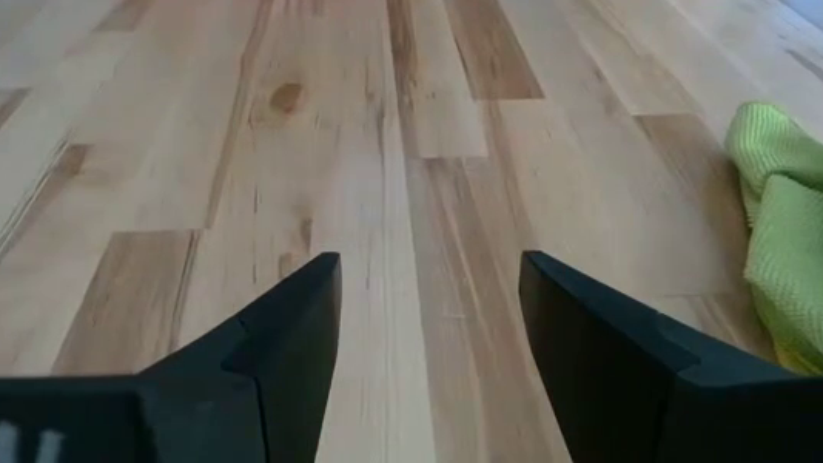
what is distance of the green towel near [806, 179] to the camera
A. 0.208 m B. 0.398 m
A
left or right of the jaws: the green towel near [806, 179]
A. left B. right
B
